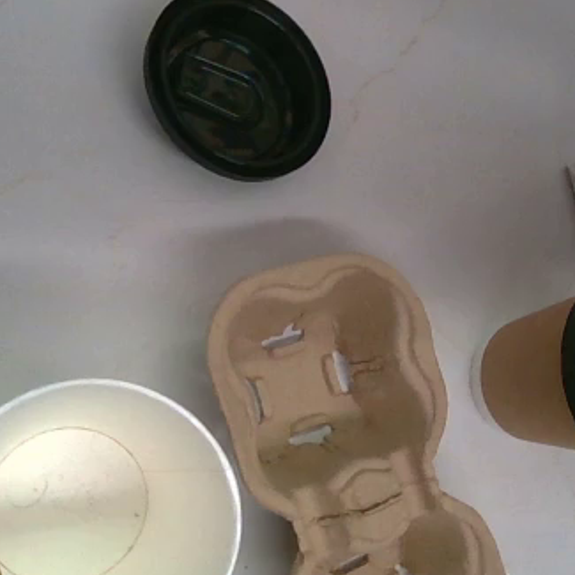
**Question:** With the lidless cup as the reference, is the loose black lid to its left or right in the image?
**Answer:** right

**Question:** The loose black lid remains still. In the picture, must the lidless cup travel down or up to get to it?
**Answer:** up

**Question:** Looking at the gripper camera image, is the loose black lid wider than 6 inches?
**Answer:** no

